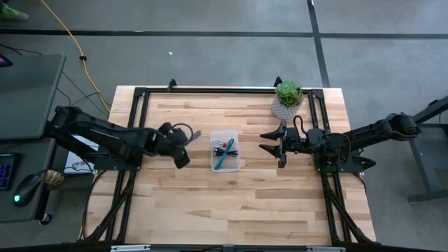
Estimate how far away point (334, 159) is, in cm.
89.8
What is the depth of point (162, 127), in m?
0.891
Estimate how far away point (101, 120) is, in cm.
69.4
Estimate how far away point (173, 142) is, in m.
0.732
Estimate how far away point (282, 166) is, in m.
0.782
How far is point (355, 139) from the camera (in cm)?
75.9
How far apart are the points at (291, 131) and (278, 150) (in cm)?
7.9
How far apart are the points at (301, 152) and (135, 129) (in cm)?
58.1
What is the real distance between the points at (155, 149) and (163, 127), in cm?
17.1
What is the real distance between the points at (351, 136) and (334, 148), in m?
0.070
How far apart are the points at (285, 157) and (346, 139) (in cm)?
22.3
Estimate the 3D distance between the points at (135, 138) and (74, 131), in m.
0.184
